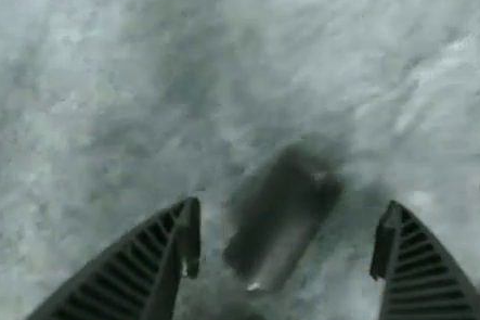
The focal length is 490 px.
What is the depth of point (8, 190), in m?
0.172
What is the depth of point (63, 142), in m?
0.166
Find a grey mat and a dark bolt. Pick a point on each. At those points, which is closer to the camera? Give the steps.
Grey mat: pixel (40, 24), depth ≈ 17.6 cm
Dark bolt: pixel (280, 206), depth ≈ 12.1 cm
Depths: 12.1 < 17.6
Closer to the camera: dark bolt
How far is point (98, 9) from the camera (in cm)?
16.8
